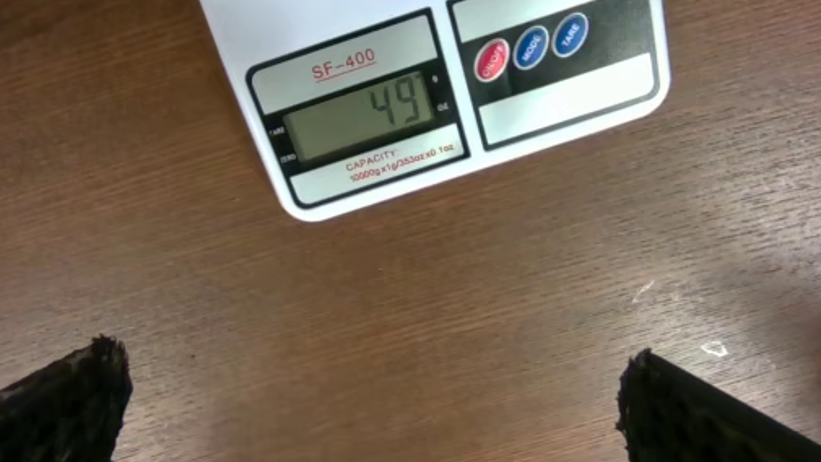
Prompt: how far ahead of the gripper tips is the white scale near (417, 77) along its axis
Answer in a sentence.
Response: It's 115 millimetres.

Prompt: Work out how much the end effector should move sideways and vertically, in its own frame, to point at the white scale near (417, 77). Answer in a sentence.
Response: Go 12 millimetres right and 26 millimetres up.

